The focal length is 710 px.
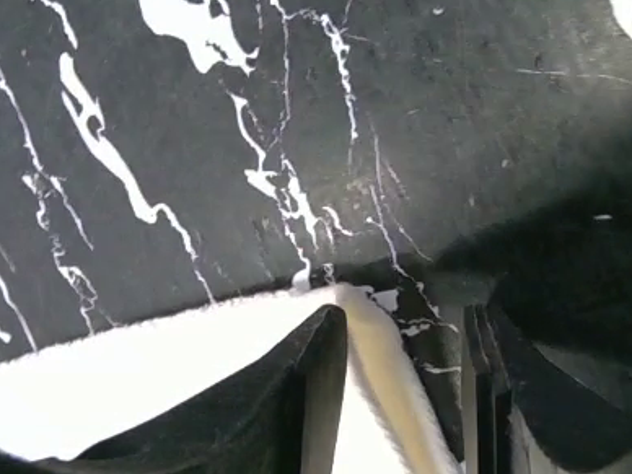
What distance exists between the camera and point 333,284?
17.5 cm

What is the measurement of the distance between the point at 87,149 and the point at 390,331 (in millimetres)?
107

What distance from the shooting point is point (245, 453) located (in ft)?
0.269

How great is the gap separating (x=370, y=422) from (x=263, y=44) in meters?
0.091

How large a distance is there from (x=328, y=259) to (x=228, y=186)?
0.033 meters

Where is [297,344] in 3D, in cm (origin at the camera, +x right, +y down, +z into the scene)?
(-0.3, 1.8, 12.1)

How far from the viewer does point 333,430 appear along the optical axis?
0.147 m

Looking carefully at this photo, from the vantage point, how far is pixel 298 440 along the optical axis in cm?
11.2

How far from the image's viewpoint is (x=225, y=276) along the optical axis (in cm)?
19.8

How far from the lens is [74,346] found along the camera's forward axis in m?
0.253

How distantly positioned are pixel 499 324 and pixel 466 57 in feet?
0.171

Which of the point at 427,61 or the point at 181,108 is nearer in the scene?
the point at 427,61

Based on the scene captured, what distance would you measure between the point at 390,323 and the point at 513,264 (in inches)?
1.44

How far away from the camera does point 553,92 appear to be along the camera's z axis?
12.6 centimetres

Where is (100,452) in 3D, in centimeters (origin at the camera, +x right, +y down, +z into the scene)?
(-2.2, 2.2, 7.8)

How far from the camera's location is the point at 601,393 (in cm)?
13.8

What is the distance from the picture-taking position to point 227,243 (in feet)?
0.633

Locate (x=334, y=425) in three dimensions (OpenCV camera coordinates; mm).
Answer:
(4, 40, 150)

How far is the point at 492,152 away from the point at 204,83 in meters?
0.078

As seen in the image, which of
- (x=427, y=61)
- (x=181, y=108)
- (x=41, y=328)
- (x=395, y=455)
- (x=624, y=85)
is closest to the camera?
(x=624, y=85)

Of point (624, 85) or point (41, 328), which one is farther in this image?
point (41, 328)

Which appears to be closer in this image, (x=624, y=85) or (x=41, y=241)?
(x=624, y=85)

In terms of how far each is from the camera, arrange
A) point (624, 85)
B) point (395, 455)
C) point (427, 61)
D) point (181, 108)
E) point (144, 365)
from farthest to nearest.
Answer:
point (144, 365) → point (181, 108) → point (395, 455) → point (427, 61) → point (624, 85)
